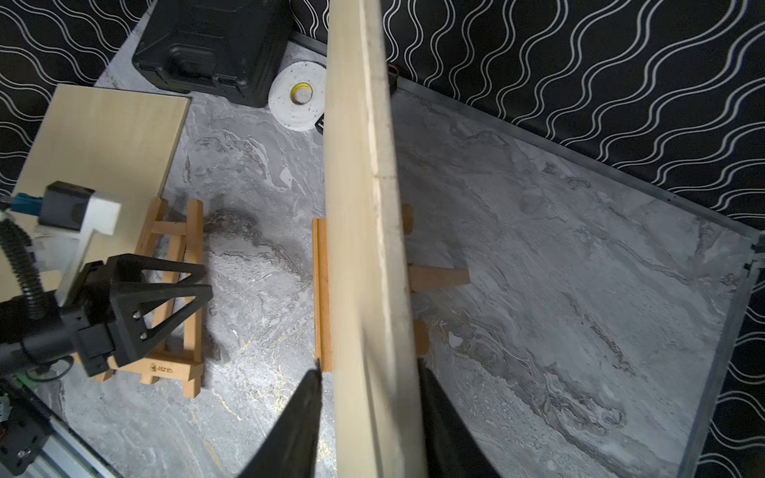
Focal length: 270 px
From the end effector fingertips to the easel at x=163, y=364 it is 404 millimeters.
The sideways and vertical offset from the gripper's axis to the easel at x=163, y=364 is 282 millimeters to the left and 221 millimeters down.
